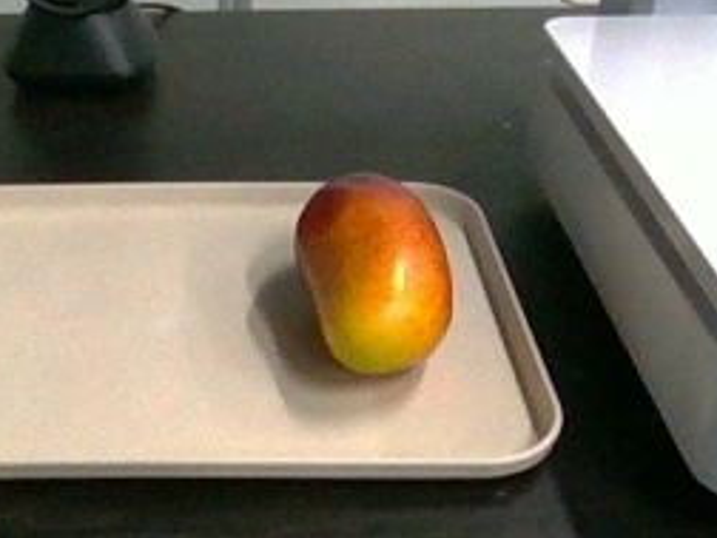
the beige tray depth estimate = 50 cm
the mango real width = 6 cm
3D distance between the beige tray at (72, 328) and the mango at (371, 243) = 14 cm
